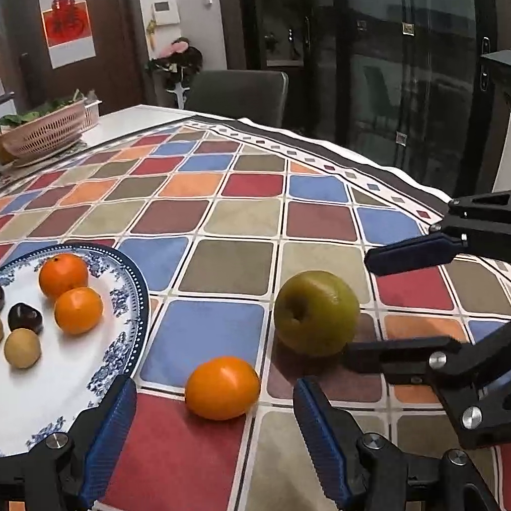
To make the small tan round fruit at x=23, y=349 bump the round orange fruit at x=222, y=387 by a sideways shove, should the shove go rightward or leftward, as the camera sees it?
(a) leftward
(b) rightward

(b) rightward

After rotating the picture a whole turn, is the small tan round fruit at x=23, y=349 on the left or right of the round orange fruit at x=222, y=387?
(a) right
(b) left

(b) left

